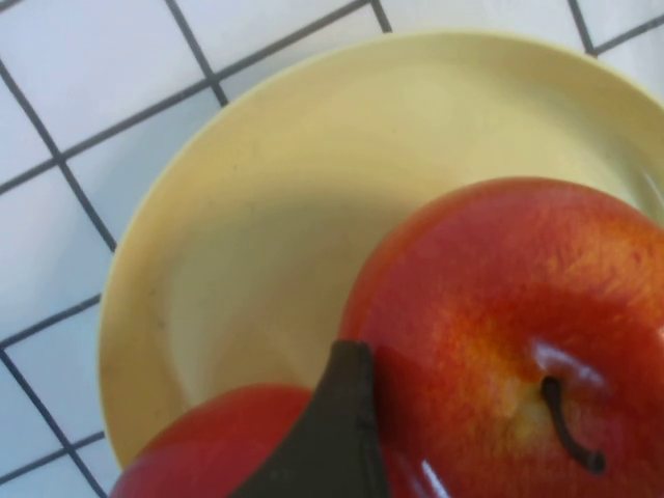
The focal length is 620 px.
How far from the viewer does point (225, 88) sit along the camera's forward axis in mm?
189

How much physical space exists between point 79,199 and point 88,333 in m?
0.045

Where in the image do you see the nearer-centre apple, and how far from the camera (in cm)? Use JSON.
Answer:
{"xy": [519, 332], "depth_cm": 10.1}

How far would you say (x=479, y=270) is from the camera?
102 mm

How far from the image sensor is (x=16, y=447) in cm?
22.0

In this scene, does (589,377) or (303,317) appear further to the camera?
(303,317)

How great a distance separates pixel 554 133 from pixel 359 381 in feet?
0.416

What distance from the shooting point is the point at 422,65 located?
0.182m

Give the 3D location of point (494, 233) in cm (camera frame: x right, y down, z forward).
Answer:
(2.7, -0.4, 10.4)

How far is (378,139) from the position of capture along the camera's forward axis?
7.46 inches

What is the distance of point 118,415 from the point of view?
19.5cm

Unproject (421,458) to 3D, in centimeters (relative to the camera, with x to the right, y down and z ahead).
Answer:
(1.5, 3.1, 9.8)

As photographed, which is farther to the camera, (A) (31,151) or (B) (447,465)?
(A) (31,151)

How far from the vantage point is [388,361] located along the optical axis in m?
0.102

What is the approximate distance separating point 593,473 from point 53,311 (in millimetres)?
172

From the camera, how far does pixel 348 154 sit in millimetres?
191

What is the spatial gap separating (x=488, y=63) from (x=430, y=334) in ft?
0.353
